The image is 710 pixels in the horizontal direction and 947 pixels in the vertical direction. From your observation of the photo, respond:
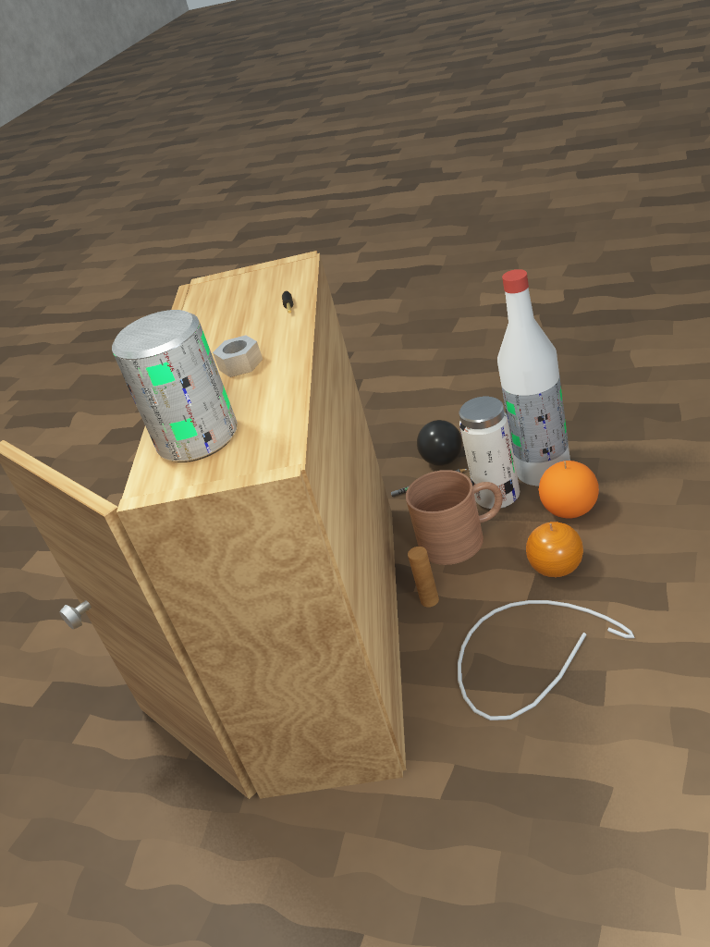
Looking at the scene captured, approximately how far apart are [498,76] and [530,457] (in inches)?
80.43

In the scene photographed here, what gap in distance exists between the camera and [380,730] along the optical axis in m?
0.927

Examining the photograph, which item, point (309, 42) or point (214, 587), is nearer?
point (214, 587)

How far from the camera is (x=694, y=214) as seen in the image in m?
1.837

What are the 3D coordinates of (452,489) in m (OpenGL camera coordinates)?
(0.129, -0.021, -1.238)

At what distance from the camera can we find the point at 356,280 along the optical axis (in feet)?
6.443

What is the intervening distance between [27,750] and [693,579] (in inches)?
32.11

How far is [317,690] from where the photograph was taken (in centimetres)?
89.2

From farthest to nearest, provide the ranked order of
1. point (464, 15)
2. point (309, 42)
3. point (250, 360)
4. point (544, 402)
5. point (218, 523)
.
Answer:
point (309, 42)
point (464, 15)
point (544, 402)
point (250, 360)
point (218, 523)

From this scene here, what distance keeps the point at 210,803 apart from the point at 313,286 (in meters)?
0.567

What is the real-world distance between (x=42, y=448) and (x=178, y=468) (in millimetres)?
1010

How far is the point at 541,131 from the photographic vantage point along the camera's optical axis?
2416mm

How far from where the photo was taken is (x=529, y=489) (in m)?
1.291

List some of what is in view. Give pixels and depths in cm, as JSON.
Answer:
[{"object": "ball", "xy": [439, 442], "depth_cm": 133.8}]

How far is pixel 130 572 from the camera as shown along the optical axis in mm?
806

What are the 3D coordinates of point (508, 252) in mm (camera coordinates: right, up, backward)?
(311, 448, -1900)

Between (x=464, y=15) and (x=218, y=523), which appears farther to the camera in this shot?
(x=464, y=15)

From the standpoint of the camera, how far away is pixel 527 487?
129.5 cm
